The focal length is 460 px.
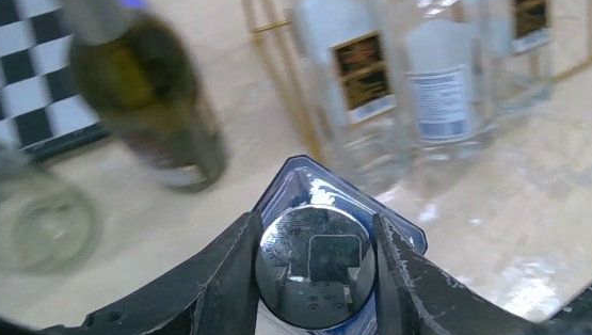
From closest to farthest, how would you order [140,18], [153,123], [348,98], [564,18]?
[140,18], [153,123], [348,98], [564,18]

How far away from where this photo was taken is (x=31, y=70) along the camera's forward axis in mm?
472

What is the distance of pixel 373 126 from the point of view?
38.5cm

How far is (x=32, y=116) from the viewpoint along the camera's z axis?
456 millimetres

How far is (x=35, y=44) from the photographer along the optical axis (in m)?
0.481

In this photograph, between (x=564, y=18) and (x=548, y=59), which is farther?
(x=564, y=18)

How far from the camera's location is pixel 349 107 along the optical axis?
368 millimetres

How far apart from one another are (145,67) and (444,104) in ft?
0.752

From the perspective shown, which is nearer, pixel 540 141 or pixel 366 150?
pixel 366 150

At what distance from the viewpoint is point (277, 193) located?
0.524 ft

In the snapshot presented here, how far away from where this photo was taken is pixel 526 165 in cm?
45.4

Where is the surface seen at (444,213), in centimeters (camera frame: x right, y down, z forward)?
(14.6, 4.5, 44.0)

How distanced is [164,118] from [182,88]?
24 millimetres

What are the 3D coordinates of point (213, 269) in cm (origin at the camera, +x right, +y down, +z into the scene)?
(-1.5, 1.9, 9.1)

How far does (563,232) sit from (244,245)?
42.3 centimetres

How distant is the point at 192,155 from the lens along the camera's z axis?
0.365 metres

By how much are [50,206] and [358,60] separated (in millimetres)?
271

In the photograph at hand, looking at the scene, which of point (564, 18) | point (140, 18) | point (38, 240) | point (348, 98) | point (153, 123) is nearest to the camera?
point (140, 18)

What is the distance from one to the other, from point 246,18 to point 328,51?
0.672 feet

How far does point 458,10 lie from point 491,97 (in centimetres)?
8.9

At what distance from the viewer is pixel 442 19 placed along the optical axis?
346 millimetres

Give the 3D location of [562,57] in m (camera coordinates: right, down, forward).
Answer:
(0.308, -0.127, 0.494)
